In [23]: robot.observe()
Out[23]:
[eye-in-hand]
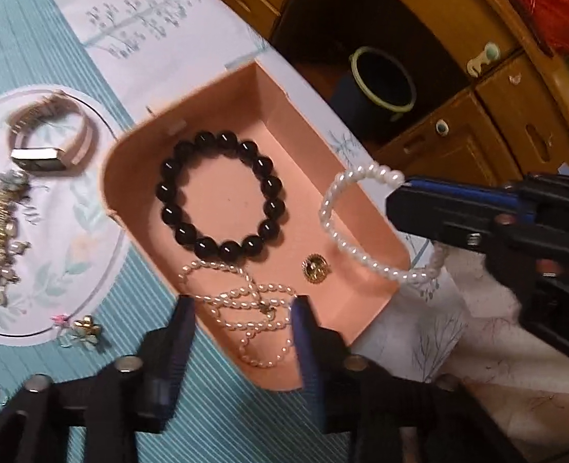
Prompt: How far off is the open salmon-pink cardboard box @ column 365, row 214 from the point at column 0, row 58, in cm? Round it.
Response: approx. 35 centimetres

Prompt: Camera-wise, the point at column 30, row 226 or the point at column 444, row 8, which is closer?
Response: the point at column 30, row 226

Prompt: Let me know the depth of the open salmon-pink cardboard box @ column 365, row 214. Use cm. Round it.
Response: approx. 21 centimetres

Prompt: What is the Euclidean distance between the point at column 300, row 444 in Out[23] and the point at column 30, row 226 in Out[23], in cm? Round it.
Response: approx. 26 centimetres

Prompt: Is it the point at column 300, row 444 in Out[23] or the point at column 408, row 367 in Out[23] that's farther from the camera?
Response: the point at column 408, row 367 in Out[23]

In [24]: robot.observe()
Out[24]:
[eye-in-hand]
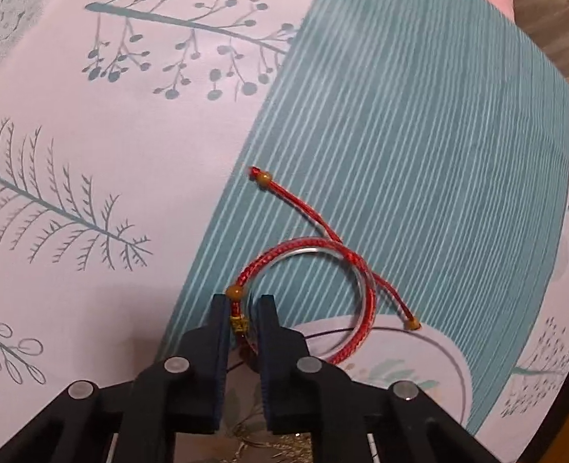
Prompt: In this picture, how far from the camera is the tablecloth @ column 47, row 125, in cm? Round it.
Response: approx. 11 centimetres

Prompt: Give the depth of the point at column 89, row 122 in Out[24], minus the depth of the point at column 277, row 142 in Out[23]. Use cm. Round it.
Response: -12 centimetres

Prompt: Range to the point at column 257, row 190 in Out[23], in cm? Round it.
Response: approx. 22 centimetres

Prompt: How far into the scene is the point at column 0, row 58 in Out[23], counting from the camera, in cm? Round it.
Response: approx. 17 centimetres

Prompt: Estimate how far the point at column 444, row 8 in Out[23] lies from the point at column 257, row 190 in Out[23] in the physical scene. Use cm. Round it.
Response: approx. 59 centimetres

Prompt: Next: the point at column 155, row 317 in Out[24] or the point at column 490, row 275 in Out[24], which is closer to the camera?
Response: the point at column 155, row 317 in Out[24]

